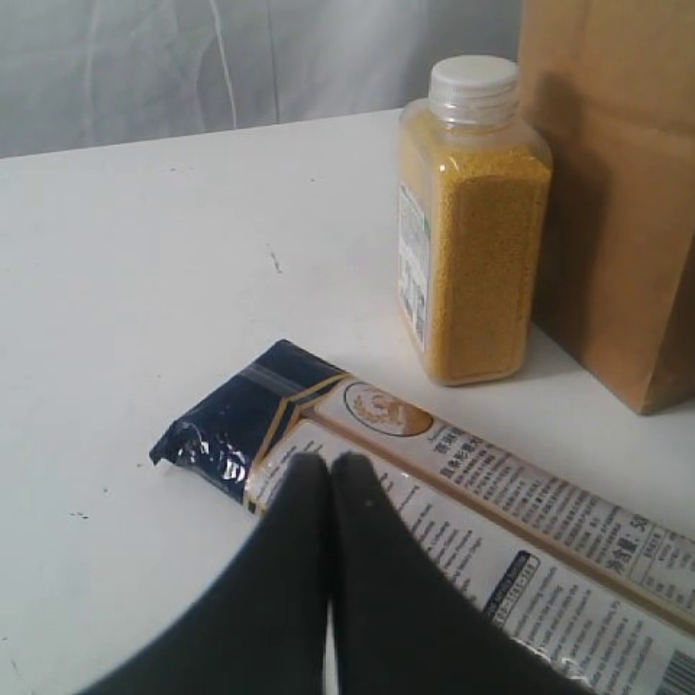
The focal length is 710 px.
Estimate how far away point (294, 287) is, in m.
0.462
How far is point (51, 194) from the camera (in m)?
0.601
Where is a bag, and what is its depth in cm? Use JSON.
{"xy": [656, 97], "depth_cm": 27.9}
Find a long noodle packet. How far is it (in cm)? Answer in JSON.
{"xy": [630, 607], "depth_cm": 24.0}
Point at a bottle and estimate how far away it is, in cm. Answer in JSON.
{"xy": [475, 167], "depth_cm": 30.2}
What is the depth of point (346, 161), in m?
0.622
